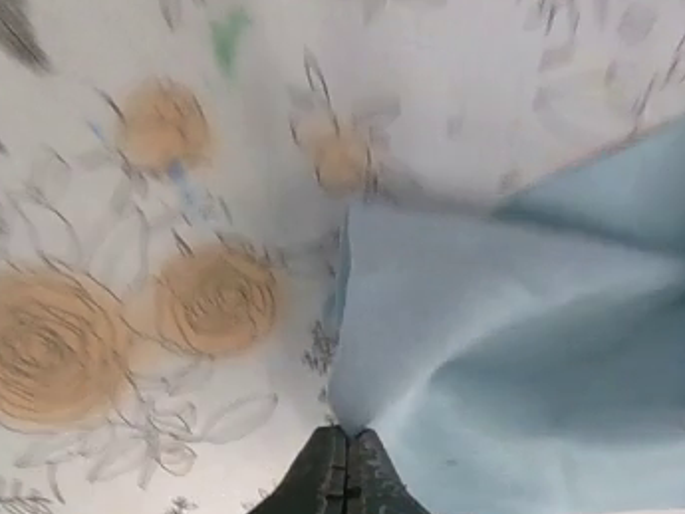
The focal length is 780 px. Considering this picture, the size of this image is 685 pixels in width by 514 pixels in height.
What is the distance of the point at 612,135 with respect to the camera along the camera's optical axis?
0.596ft

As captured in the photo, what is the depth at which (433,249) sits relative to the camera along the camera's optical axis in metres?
0.17

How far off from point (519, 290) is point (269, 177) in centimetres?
6.0

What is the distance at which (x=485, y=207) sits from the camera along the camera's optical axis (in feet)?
0.60

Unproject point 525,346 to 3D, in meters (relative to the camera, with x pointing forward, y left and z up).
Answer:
(0.175, -0.042, -0.021)

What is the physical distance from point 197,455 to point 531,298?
9.0cm

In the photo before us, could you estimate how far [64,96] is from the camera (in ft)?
0.53

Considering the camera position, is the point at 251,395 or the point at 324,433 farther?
the point at 251,395

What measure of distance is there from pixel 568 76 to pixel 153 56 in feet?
0.29

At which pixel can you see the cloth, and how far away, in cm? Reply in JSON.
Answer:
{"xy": [570, 358], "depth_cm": 17.9}

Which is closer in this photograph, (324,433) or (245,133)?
(324,433)

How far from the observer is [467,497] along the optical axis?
0.18 metres

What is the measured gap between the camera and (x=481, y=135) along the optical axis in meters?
0.18

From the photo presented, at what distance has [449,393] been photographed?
170mm

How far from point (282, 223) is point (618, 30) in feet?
0.28

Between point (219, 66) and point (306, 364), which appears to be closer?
point (219, 66)

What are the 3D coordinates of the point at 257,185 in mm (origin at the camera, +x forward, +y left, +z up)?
(172, 19, 15)

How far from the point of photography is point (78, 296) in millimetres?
174
